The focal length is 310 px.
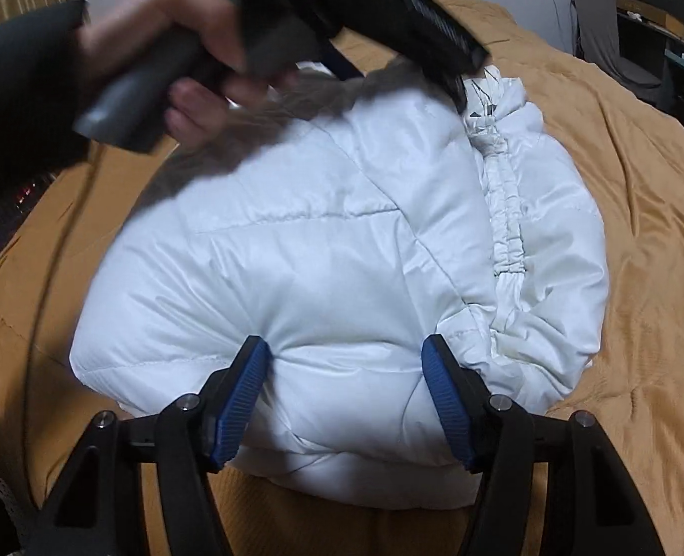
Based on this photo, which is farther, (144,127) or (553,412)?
(553,412)

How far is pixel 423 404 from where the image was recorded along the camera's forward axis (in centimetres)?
11.2

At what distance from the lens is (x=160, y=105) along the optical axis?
103mm

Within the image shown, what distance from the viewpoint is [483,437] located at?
0.234 feet

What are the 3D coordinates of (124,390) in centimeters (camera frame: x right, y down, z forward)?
(-11.0, 5.8, 12.0)

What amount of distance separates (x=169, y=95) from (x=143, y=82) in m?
0.01

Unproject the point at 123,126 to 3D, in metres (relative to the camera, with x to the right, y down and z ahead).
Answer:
(-0.096, -0.065, 0.097)

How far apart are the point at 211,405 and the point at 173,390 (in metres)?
0.05

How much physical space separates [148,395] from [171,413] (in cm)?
6.1

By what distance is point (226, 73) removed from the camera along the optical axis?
0.11 m

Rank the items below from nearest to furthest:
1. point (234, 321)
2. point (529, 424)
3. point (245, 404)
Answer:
point (529, 424) → point (245, 404) → point (234, 321)

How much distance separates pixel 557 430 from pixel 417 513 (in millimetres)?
119

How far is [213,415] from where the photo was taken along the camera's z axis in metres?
0.08

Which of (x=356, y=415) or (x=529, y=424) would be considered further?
(x=356, y=415)

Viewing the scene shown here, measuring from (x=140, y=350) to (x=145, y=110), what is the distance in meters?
0.11

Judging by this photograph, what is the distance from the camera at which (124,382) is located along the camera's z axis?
0.12 meters

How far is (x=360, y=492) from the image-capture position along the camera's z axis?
0.13 meters

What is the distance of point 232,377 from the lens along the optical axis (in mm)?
95

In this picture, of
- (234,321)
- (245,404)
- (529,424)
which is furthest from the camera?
(234,321)

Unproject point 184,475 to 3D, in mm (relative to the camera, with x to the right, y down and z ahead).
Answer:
(-36, 46, 53)

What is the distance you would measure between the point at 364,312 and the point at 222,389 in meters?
0.06

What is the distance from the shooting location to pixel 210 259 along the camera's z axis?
124 millimetres
